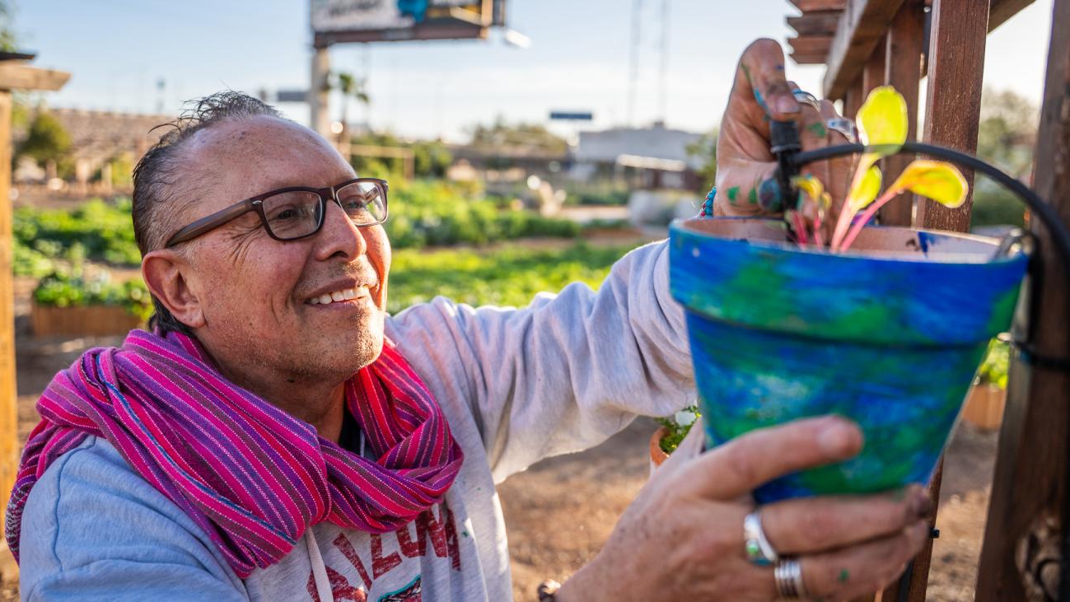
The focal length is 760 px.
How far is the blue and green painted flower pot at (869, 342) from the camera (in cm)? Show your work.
Opposite edges: (667, 262), (1028, 262)
Real span ≈ 34.3 cm
Span in the image = 1028 - 667 = 361 px
Distance from the camera = focal length × real span / span in the image = 760 × 34.3 / 361 = 72.2 cm
